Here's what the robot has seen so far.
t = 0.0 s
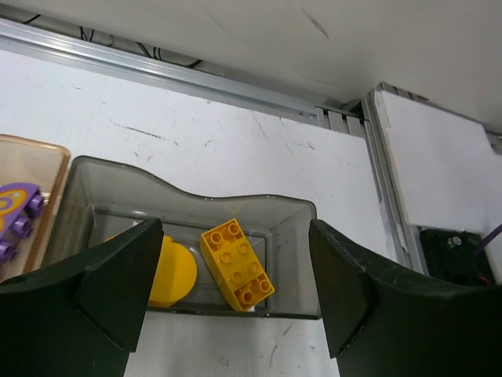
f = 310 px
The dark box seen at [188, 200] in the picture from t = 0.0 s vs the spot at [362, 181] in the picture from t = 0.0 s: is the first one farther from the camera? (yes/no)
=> No
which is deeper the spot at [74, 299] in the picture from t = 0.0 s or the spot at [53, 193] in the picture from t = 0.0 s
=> Out of the spot at [74, 299] in the picture from t = 0.0 s and the spot at [53, 193] in the picture from t = 0.0 s, the one further from the camera is the spot at [53, 193] in the picture from t = 0.0 s.
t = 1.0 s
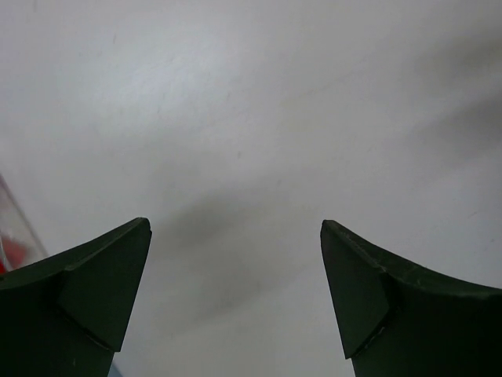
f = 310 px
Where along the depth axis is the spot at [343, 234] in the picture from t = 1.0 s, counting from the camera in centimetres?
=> Looking through the camera, the spot at [343, 234] in the picture from t = 1.0 s is about 12.0cm away.
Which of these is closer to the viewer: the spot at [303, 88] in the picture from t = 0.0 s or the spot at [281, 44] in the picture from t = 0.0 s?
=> Comparing how far the spot at [303, 88] in the picture from t = 0.0 s and the spot at [281, 44] in the picture from t = 0.0 s are from the camera, the nearer is the spot at [281, 44] in the picture from t = 0.0 s.
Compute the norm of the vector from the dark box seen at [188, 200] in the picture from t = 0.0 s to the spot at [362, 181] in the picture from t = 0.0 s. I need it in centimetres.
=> The dark box seen at [188, 200] in the picture from t = 0.0 s and the spot at [362, 181] in the picture from t = 0.0 s are 21.9cm apart.
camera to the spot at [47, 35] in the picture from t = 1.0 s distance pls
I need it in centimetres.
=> The camera is separated from the spot at [47, 35] in the picture from t = 1.0 s by 28.2cm.
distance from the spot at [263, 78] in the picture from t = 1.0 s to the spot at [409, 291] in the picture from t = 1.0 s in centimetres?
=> Going straight from the spot at [263, 78] in the picture from t = 1.0 s to the spot at [409, 291] in the picture from t = 1.0 s covers 29.4cm.
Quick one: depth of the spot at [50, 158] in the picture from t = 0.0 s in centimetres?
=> Measured from the camera, the spot at [50, 158] in the picture from t = 0.0 s is 17.2cm away.
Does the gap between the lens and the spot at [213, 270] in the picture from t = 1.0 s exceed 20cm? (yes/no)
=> Yes
